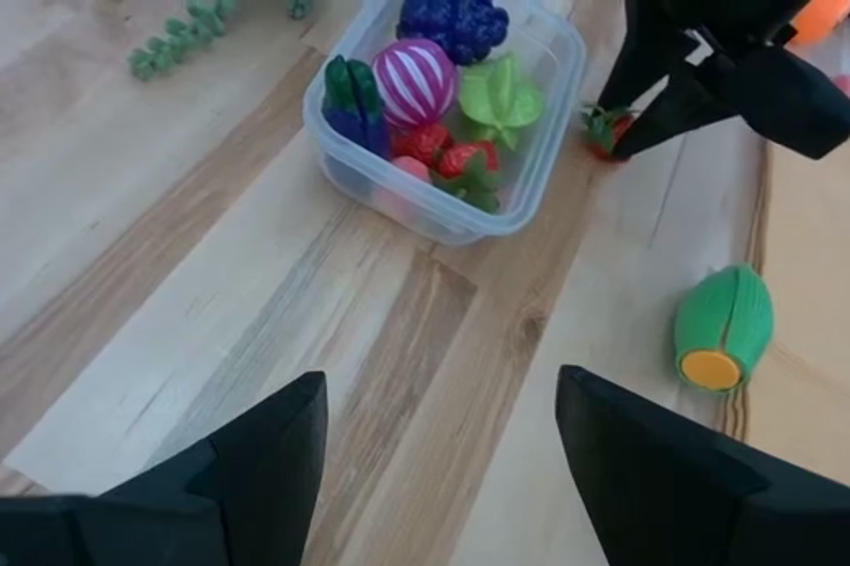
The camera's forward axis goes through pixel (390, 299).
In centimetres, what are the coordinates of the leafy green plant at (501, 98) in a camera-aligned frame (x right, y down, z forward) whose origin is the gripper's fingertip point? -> (5.0, -13.0, 18.1)
